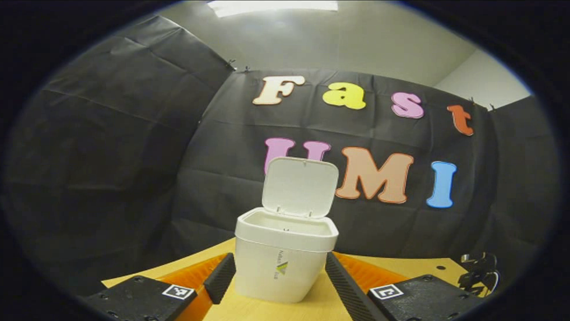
Tell me the distance from the viewpoint to the garbage bin located at <283, 257>.
Its depth is about 31.3 cm.
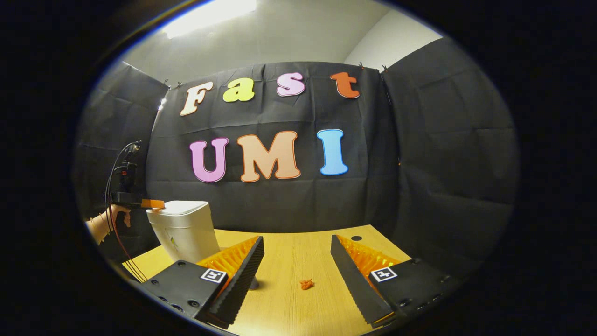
Tell me the distance from the viewpoint to the white desktop bin located at <184, 228>.
Its depth is about 33.9 cm.
